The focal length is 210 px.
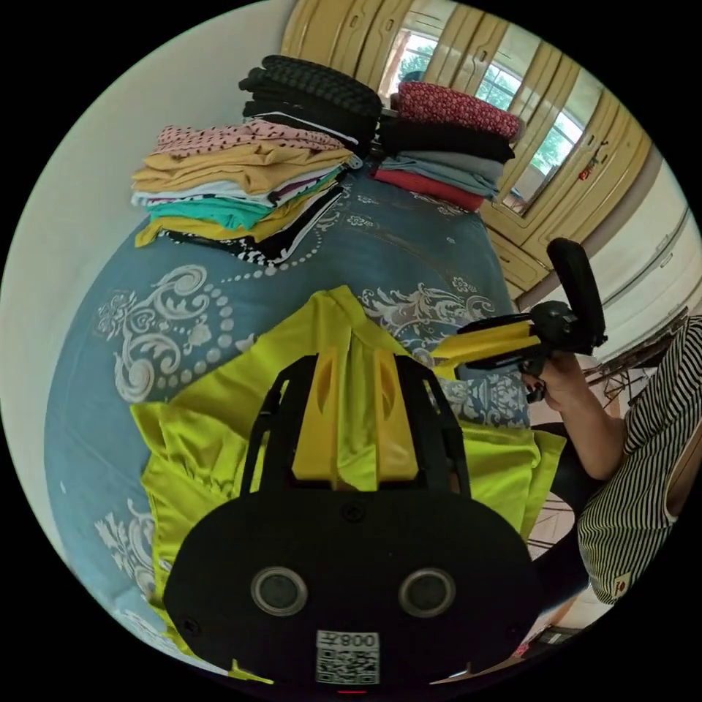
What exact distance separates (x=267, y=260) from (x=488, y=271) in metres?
0.61

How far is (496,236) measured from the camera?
1156 mm

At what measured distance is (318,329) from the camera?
33.5cm

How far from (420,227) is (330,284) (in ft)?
1.28

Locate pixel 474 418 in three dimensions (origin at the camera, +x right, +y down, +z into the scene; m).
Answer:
(0.227, 0.111, 0.334)

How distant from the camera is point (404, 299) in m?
0.41

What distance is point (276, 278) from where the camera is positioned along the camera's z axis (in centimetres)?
37.2

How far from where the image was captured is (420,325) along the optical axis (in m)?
0.39

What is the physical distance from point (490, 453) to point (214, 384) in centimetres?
48.6

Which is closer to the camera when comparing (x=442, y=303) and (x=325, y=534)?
(x=325, y=534)

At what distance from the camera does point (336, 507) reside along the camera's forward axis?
4.8cm

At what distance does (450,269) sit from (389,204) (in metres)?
0.32

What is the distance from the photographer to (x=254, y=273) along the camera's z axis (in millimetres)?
368

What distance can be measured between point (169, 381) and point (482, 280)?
2.498 feet

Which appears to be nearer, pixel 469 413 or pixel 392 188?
pixel 469 413

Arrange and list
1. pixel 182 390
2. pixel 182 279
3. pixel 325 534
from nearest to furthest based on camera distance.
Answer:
pixel 325 534 → pixel 182 390 → pixel 182 279

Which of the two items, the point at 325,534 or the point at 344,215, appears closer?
the point at 325,534

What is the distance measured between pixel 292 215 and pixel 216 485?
48.9 centimetres

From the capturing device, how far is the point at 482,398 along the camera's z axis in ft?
1.16

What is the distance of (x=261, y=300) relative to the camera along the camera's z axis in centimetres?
34.8

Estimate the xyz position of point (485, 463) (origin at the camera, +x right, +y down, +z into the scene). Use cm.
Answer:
(24.1, 19.1, 30.0)

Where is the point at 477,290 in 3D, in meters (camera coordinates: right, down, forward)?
(0.326, -0.179, 0.466)

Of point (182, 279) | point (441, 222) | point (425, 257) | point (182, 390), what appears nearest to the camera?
point (182, 390)
